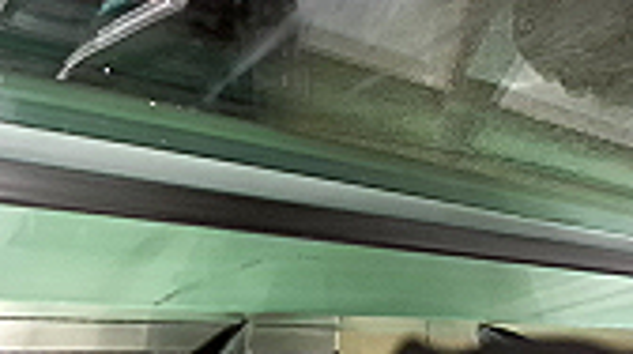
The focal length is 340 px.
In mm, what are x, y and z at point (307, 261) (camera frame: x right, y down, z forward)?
(-4, 37, 148)

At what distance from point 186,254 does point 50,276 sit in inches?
1.92

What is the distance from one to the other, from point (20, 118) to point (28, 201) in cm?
3.2

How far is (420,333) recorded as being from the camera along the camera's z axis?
6.66 inches

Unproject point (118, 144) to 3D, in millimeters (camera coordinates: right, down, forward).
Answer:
(-83, -14, 144)

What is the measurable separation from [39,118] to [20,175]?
2.3 cm

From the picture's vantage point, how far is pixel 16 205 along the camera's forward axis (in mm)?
126

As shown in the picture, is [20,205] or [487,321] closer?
[20,205]

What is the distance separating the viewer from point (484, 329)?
10.6 centimetres

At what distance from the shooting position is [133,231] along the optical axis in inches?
5.39

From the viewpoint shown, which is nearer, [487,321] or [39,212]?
[39,212]

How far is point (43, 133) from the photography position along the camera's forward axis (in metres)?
0.134

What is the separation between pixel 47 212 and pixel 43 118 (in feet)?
0.123

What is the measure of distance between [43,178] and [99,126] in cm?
2.9

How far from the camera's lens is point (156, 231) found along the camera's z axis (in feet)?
0.455

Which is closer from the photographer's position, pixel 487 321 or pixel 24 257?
pixel 24 257

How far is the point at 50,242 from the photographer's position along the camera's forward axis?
129mm

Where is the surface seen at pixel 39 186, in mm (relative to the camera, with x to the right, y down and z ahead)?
(-107, 4, 132)

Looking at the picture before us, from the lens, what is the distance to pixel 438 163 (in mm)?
188

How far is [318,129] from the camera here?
16.9 centimetres

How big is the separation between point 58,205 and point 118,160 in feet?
0.091
